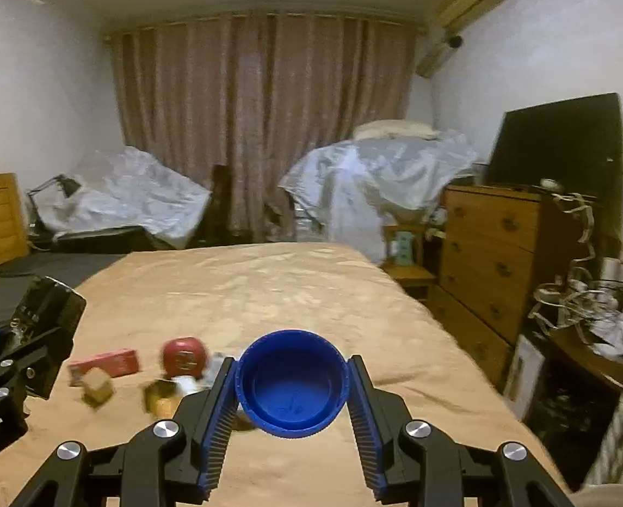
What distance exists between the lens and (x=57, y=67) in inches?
65.19

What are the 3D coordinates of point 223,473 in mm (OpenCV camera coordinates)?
(-94, 241, 301)

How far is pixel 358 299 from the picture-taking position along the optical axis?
2.806 ft

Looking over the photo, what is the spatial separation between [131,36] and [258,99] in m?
1.456

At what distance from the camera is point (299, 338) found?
0.383 feet

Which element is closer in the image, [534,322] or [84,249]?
[534,322]

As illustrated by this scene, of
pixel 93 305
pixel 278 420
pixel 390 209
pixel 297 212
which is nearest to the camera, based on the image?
pixel 278 420

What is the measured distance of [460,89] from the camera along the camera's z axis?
7.254 ft

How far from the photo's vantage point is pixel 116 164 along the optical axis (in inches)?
87.26

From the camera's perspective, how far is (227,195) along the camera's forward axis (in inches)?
100.70

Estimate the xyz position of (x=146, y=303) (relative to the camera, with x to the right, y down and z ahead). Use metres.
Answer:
(-0.453, 0.132, 0.834)

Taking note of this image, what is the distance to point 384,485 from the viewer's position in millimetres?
61

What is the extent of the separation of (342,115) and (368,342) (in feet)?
8.082

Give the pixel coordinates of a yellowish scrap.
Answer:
[162,399]

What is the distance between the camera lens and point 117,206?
1.973 m

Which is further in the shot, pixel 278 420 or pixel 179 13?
pixel 179 13

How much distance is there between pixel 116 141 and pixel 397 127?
240.0 centimetres

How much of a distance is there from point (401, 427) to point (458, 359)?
21.16 inches
